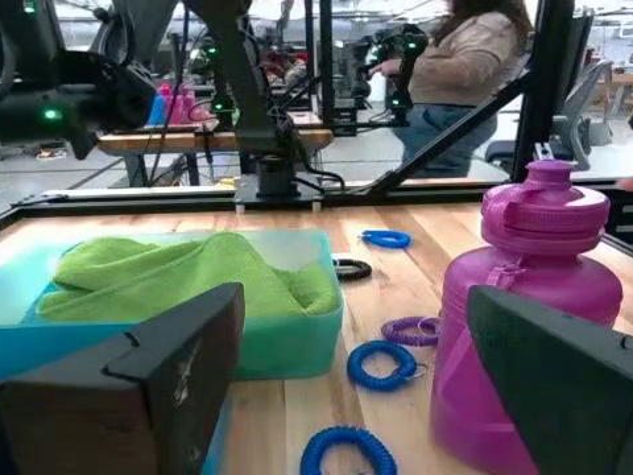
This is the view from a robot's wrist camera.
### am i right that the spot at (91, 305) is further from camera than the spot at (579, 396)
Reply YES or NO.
YES

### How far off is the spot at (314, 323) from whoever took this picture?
Approximately 30.0 cm

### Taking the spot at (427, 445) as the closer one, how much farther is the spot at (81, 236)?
Approximately 33.0 cm

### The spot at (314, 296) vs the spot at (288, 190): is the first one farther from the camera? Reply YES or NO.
NO

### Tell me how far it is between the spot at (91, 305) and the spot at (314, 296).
Approximately 18.8 cm

